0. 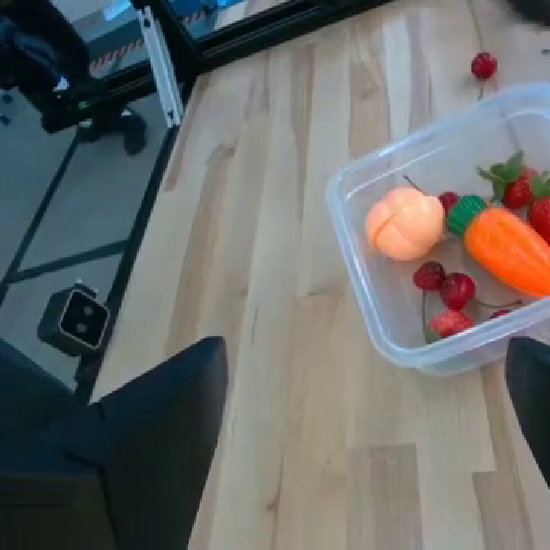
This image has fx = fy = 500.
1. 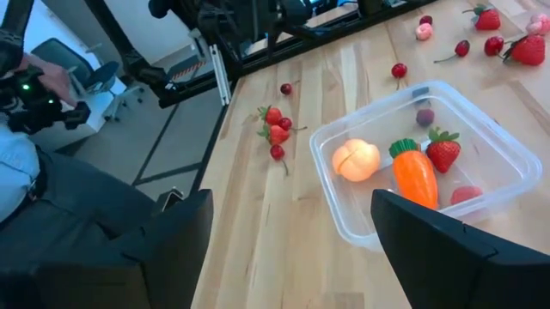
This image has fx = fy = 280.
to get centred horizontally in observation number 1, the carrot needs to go left.
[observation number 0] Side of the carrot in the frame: right.
